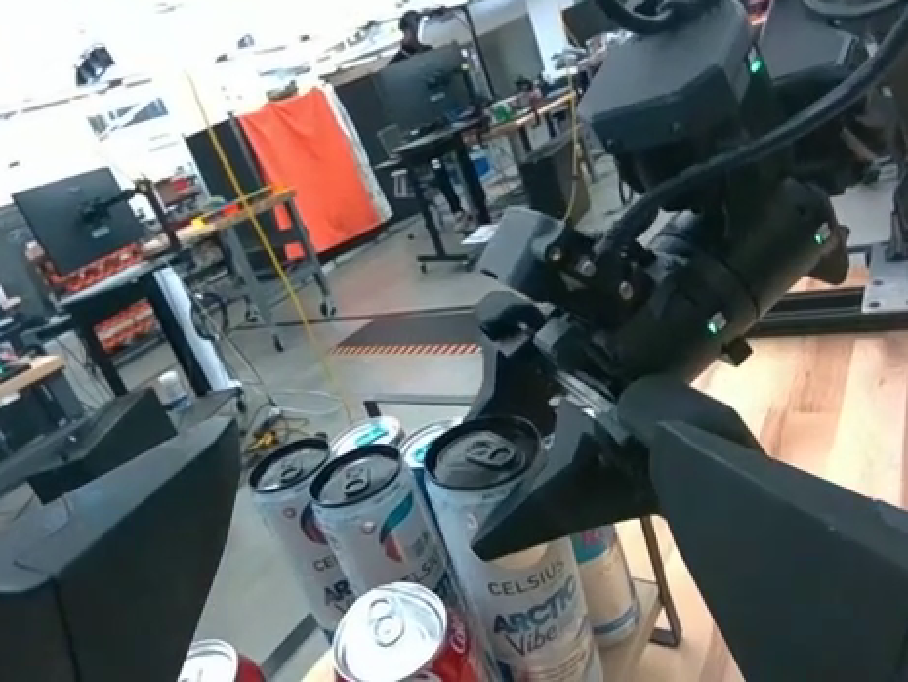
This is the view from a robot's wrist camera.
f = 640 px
Along the gripper's forward direction, how far do the fingertips have left to the tall can at [377, 526]? Use cm.
Roughly 17.2 centimetres ahead of the tips.
The tall can at [377, 526] on the left side of the tool? Answer yes or no.
yes
How far is the canned beverage at [405, 641] displaced sideways from the gripper fingers? Use cm.
About 0.4 centimetres left, I think.
Camera-to-canned beverage at [405, 641] range? Use cm.
It's 26.3 centimetres away.
